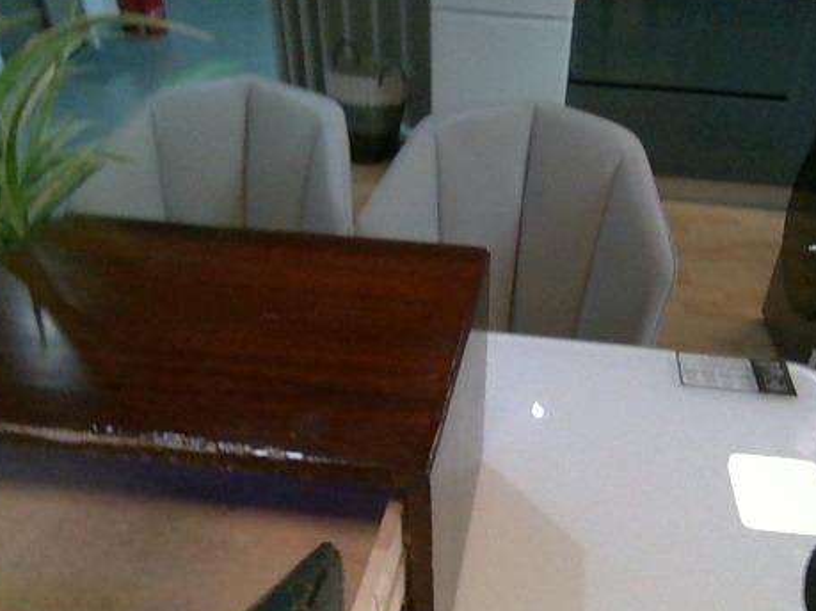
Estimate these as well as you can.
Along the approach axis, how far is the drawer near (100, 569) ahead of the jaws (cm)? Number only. 21.3
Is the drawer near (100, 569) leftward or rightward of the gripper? left
